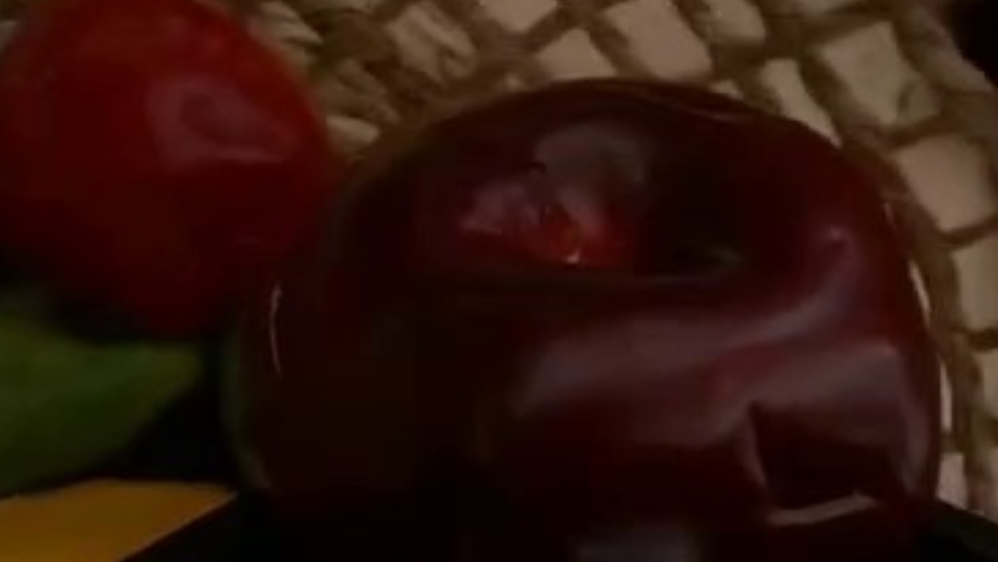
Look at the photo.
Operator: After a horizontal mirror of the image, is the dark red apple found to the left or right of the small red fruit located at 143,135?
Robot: left
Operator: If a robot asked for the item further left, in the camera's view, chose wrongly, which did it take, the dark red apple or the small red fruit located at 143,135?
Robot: the dark red apple
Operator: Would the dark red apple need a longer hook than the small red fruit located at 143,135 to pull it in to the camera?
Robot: no
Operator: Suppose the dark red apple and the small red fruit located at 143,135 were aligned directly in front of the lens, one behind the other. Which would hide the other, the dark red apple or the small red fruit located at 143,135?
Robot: the dark red apple
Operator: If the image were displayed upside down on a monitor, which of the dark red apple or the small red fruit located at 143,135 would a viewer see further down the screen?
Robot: the small red fruit
